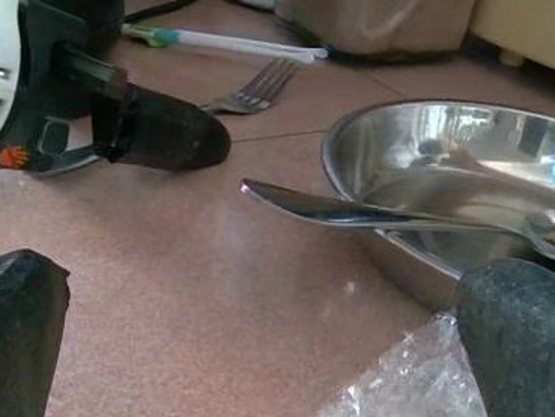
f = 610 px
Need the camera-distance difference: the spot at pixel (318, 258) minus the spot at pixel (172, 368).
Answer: Around 5.6 cm deeper.
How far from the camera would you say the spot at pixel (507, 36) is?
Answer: The spot at pixel (507, 36) sits about 43.6 cm away.
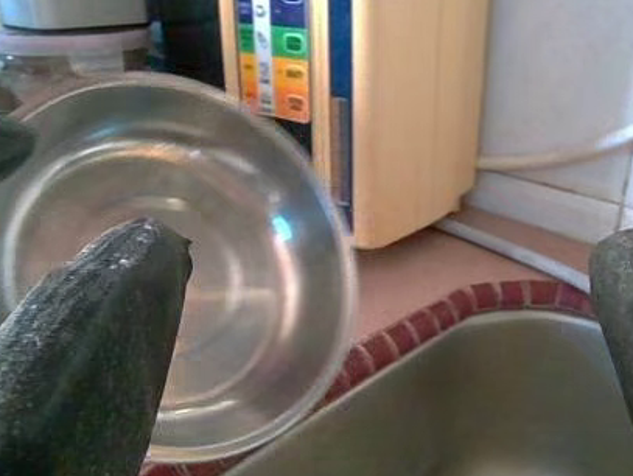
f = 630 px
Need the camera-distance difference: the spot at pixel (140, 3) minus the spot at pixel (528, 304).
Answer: Around 10.2 cm deeper.
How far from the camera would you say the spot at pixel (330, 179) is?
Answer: The spot at pixel (330, 179) sits about 41.0 cm away.
